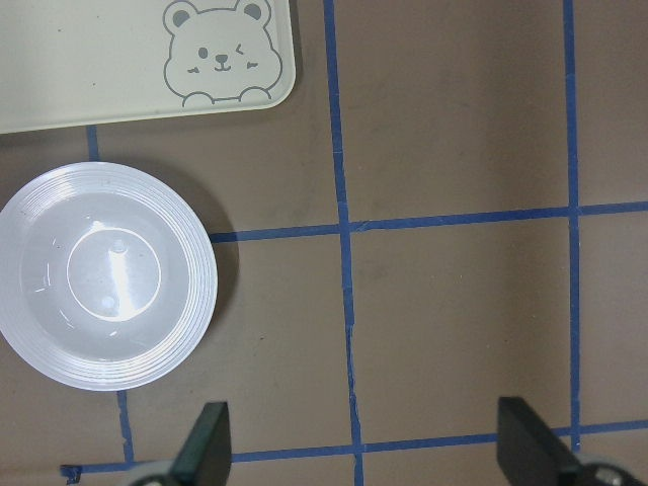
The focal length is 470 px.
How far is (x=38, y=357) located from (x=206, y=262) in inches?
7.49

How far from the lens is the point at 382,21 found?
460 millimetres

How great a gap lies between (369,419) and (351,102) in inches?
13.17

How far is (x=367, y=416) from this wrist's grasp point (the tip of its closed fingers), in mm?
371

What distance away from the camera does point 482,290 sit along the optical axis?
19.40 inches

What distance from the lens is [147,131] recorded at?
0.466 m

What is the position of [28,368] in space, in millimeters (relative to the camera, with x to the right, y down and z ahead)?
(-317, 135, 489)

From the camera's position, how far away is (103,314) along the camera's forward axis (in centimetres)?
47.9

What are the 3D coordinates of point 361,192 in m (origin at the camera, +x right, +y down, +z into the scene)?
(0.033, -0.048, 0.479)

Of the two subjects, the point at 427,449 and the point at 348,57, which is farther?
the point at 427,449

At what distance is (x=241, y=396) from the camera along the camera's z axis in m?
0.499

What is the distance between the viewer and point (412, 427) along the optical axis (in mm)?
508

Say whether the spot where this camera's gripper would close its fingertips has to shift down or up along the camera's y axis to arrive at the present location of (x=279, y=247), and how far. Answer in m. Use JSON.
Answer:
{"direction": "up", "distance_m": 0.052}

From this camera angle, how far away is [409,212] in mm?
482

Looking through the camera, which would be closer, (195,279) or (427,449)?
(195,279)

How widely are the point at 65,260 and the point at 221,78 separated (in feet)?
0.789

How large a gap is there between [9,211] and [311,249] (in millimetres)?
289

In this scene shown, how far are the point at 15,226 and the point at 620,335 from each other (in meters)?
0.625

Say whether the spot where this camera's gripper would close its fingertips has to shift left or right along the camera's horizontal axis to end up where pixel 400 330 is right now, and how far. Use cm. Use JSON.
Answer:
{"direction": "right", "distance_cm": 6.4}

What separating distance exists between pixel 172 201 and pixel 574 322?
43.3 cm

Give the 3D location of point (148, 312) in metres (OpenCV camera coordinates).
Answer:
(-0.187, 0.075, 0.481)

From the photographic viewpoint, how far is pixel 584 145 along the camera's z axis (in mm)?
478

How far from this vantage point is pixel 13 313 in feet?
1.489

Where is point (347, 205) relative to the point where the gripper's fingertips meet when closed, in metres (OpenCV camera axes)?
(0.007, -0.096, 0.320)

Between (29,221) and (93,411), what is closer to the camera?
(29,221)
